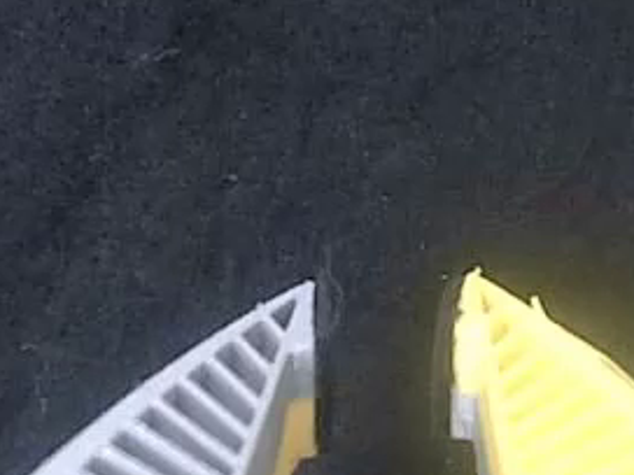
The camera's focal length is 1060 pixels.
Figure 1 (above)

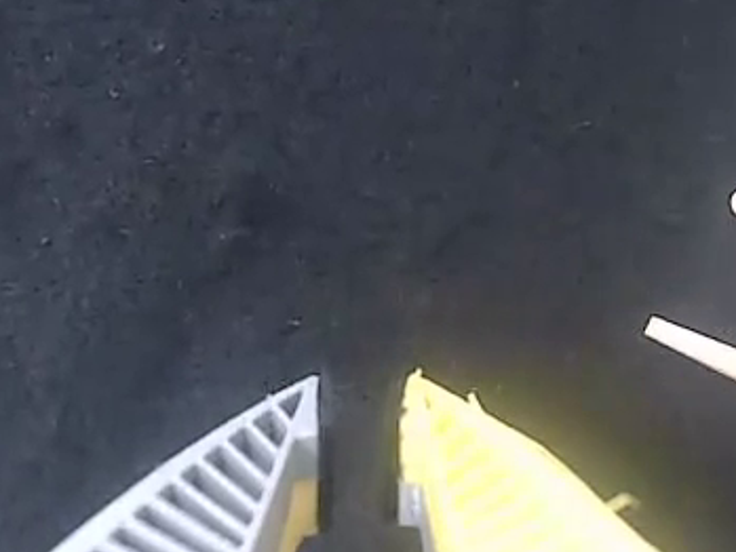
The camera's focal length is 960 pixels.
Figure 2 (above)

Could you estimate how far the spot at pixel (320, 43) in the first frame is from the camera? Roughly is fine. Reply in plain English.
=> Close to 6 inches.
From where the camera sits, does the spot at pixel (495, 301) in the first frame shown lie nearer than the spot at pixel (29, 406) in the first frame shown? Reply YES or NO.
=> YES
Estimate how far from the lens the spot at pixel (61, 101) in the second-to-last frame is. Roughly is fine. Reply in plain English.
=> I'd say 6 inches.
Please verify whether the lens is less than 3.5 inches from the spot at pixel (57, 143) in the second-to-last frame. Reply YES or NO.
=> NO
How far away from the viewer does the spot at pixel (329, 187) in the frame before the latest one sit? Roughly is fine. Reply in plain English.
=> Around 6 inches.
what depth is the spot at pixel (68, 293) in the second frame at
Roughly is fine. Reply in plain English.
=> Approximately 7 inches.
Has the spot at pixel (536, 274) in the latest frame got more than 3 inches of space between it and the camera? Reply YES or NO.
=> YES
